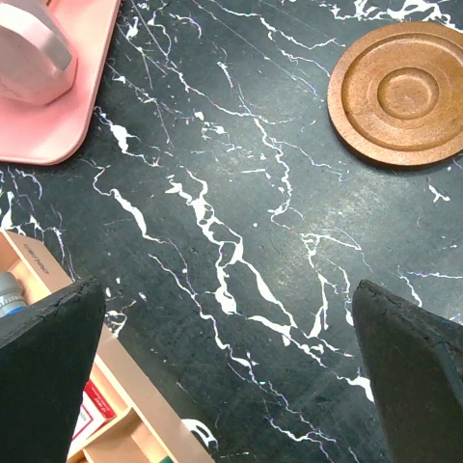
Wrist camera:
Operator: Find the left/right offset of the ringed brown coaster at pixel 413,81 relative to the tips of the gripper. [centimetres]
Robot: right by 12.8 centimeters
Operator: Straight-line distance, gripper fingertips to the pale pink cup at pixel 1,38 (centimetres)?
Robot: 24.5 centimeters
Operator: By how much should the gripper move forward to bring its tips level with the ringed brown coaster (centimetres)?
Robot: 18.6 centimeters
